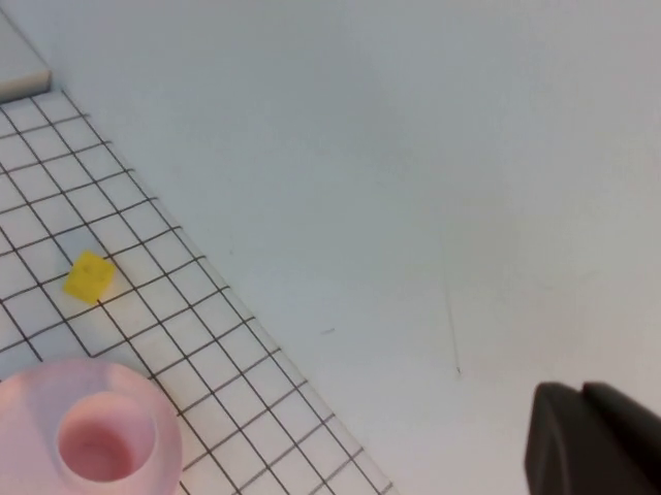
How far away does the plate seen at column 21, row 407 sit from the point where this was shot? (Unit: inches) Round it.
about 21 inches
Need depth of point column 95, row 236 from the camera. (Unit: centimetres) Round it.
about 66 centimetres
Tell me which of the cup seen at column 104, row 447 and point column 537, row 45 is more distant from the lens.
the cup seen at column 104, row 447
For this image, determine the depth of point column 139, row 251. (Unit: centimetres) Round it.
about 67 centimetres
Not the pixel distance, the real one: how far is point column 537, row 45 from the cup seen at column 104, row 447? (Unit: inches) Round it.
about 18 inches
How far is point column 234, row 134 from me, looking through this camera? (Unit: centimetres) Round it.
about 56 centimetres
